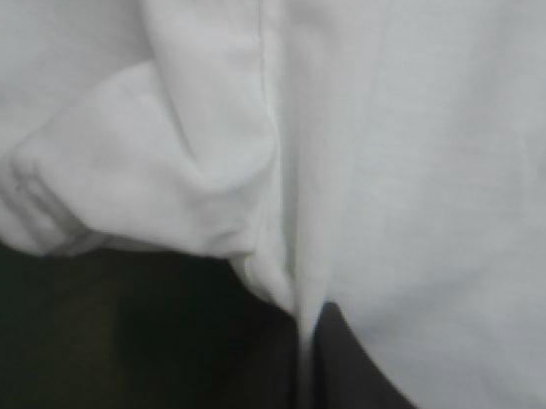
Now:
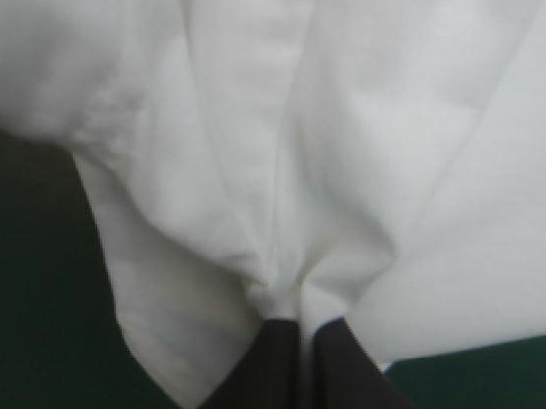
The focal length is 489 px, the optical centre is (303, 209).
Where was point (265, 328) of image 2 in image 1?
on the gripper
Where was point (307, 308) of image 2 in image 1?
moved
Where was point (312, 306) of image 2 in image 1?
moved
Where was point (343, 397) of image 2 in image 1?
on the gripper
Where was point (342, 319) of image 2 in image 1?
on the gripper
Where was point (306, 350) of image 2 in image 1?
on the gripper
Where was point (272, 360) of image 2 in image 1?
on the gripper
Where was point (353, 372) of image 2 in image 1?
on the gripper
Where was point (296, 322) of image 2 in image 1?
on the gripper
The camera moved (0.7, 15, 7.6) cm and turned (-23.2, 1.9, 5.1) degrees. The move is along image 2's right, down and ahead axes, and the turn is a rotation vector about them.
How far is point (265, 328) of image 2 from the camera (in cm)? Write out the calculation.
Same point in image 1: it moves with the camera, so can't triangulate
Estimated depth ~ 10.1 cm
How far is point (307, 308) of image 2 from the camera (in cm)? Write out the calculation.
Same point in image 1: it moved, so can't triangulate
Estimated depth ~ 11.1 cm
